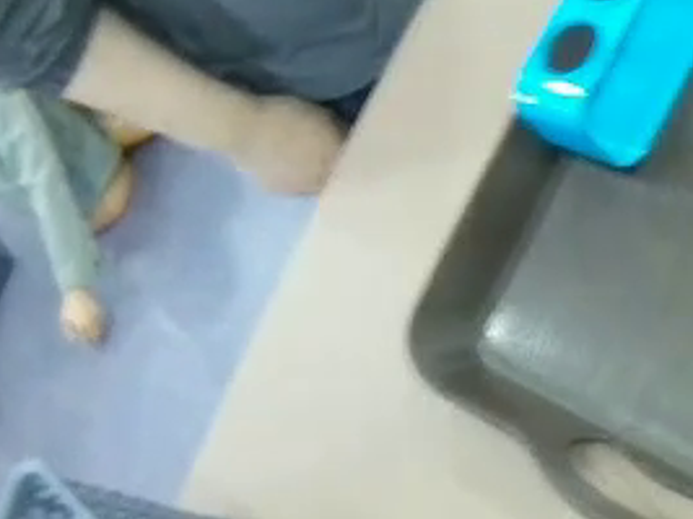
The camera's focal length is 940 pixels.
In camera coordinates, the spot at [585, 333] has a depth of 0.404 m.
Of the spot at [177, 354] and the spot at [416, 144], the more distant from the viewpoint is the spot at [177, 354].
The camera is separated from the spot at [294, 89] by 0.648 m.
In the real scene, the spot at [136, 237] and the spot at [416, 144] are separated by 1.894 m, point to point.
